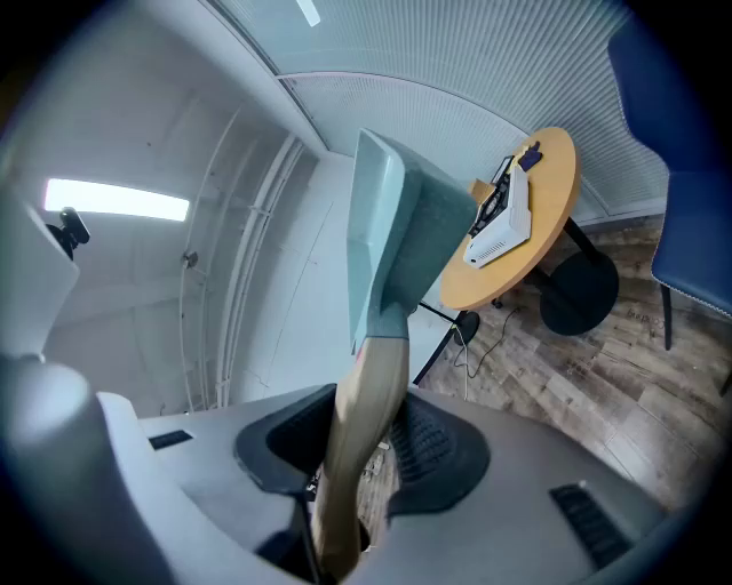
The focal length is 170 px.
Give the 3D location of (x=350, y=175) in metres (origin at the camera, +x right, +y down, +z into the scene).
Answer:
(-0.191, -1.516, 1.915)

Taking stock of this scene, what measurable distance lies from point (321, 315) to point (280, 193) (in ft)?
5.411

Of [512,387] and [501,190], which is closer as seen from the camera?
[501,190]

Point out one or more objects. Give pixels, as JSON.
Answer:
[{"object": "pan", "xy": [389, 227]}, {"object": "handle", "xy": [364, 400]}]

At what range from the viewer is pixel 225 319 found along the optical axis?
1866 mm

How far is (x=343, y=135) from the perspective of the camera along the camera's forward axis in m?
1.306

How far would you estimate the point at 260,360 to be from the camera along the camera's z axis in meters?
2.540

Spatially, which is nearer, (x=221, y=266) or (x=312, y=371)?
(x=221, y=266)

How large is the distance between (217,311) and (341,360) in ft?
6.224

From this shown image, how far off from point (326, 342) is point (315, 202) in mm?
1872

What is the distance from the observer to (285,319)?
2344 millimetres

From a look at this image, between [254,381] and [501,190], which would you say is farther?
[254,381]

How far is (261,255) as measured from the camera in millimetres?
2178

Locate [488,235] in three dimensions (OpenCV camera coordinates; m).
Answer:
(0.368, -0.178, 0.437)

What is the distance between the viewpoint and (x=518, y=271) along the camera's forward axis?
355 mm

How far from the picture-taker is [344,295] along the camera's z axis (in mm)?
2134

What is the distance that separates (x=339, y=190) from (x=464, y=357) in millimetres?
2388

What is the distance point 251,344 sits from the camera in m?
2.534
